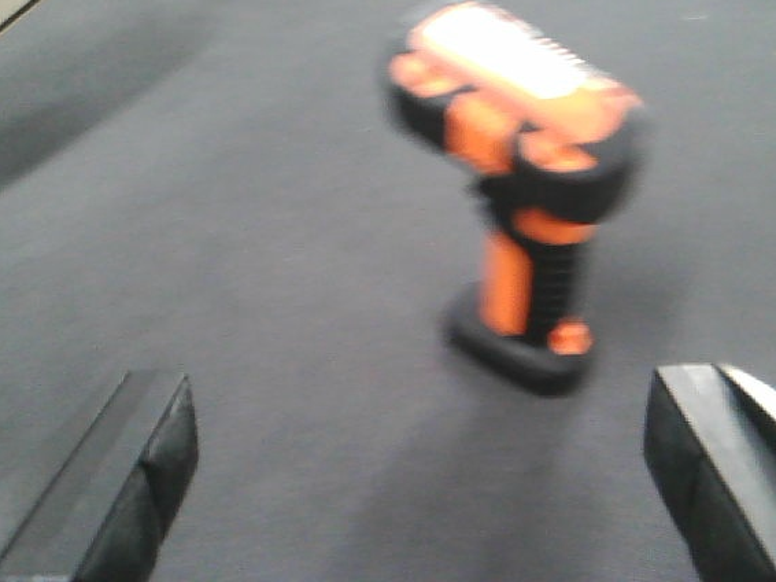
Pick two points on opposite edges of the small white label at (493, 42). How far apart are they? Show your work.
Real span ≈ 6.1 cm
Endpoints: (439, 16), (580, 84)
Span in pixels = √((580 − 439)² + (84 − 16)²) = 157 px
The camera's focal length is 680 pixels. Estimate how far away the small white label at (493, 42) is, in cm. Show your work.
Distance = focal length × real span ÷ span in pixels = 680 × 6.1 ÷ 157 = 26.4 cm
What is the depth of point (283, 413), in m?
0.36
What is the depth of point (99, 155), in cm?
53.6
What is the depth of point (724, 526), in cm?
8.7
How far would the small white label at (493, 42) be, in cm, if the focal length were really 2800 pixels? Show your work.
Distance = focal length × real span ÷ span in pixels = 2800 × 6.1 ÷ 157 = 108.8 cm
